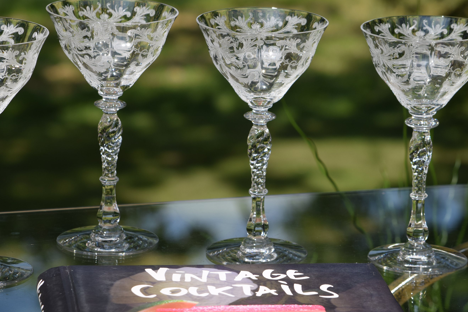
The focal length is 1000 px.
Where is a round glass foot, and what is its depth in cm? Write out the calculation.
Location: (233, 251)
Edge pixels: (206, 252), (306, 253)
Span in pixels = sqrt((306 - 206)**2 + (253 - 252)**2) = 100 px
True span ~ 6.6 cm
Distance = focal length * true span / span in pixels = 1000 * 6.6 / 100 = 66.0 cm
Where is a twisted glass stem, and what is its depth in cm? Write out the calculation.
Location: (257, 189)
Edge pixels: (256, 259), (259, 109)
Span in pixels = sqrt((259 - 256)**2 + (259 - 109)**2) = 150 px
True span ~ 9.9 cm
Distance = focal length * true span / span in pixels = 1000 * 9.9 / 150 = 66.0 cm
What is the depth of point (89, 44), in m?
0.629
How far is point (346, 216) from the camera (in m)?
0.747
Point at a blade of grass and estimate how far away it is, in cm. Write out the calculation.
Location: (327, 174)
Edge pixels: (281, 100), (372, 246)
Span in pixels = sqrt((372 - 281)**2 + (246 - 100)**2) = 172 px
True span ~ 13.8 cm
Distance = focal length * true span / span in pixels = 1000 * 13.8 / 172 = 80.2 cm
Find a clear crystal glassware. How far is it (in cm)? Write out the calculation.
Location: (260, 84)
Edge pixels: (254, 262), (262, 7)
Span in pixels = sqrt((262 - 254)**2 + (262 - 7)**2) = 255 px
True span ~ 16.5 cm
Distance = focal length * true span / span in pixels = 1000 * 16.5 / 255 = 64.7 cm
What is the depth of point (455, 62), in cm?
61.1
